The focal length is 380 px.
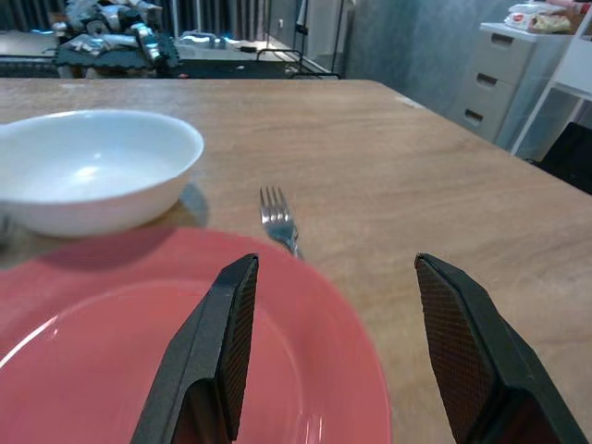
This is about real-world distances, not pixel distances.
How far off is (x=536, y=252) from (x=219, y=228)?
0.762ft

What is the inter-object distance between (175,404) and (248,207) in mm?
235

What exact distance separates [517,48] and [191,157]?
132.5cm

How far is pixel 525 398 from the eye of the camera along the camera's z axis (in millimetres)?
64

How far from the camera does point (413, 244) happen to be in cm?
27.3

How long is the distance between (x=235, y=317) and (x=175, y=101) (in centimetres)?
48.0

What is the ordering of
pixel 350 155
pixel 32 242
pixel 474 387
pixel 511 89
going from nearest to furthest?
pixel 474 387 → pixel 32 242 → pixel 350 155 → pixel 511 89

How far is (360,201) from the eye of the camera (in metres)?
0.320

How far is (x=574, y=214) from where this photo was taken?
335 mm

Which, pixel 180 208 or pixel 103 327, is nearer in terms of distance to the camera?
pixel 103 327

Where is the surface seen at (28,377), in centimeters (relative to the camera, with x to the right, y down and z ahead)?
(-11.4, 6.9, 15.9)

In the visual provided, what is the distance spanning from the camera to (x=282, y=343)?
0.179m

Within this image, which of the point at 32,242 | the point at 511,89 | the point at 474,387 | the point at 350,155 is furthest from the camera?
the point at 511,89

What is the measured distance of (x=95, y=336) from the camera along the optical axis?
0.578 ft

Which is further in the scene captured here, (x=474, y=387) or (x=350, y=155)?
(x=350, y=155)

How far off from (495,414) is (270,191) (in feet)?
0.870

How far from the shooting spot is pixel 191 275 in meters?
0.209

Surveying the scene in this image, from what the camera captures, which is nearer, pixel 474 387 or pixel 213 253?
pixel 474 387

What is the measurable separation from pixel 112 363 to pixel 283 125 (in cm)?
34.9

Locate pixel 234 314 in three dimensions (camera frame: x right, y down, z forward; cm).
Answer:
(-1.3, 2.1, 7.8)

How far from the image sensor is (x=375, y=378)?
15.9 centimetres

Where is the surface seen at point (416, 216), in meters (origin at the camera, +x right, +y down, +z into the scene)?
(0.098, 0.002, 0.306)

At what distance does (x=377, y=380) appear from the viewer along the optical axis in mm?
158
